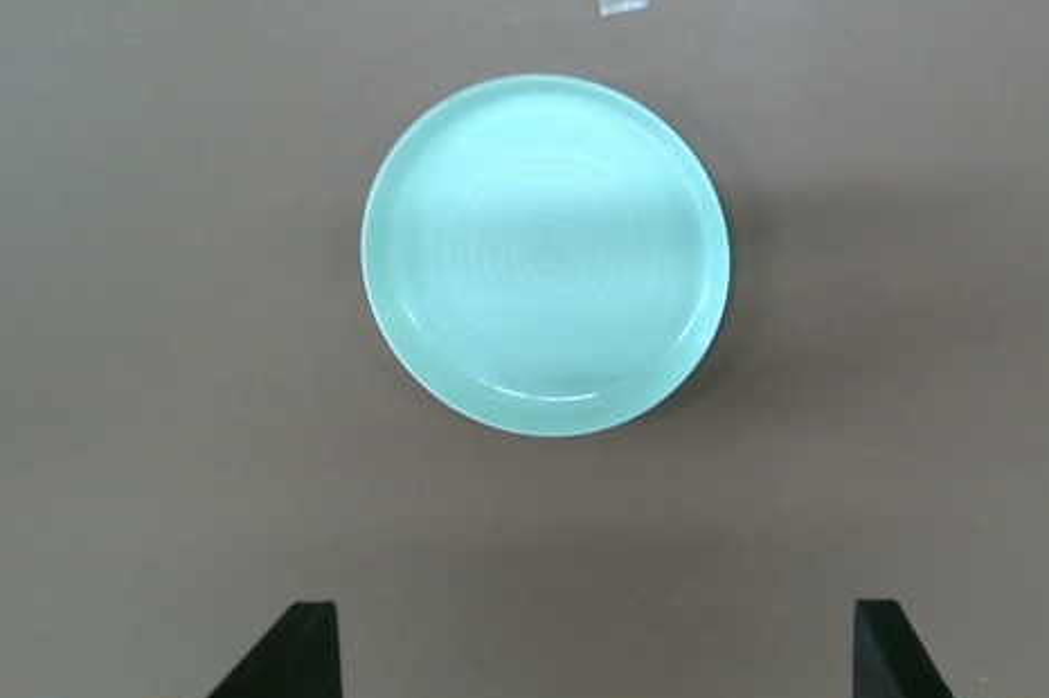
Question: The plate — how wide is it in reality?
Answer: 7.2 inches

Question: Depth reading at the plate?
Answer: 17.6 inches

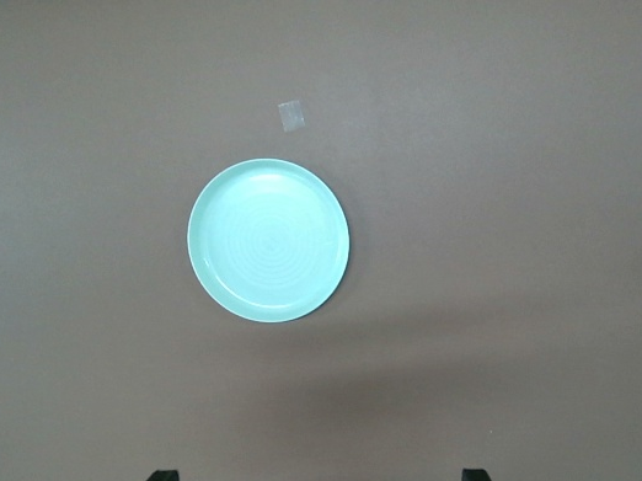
Question: Depth reading at the plate?
Answer: 21.7 inches

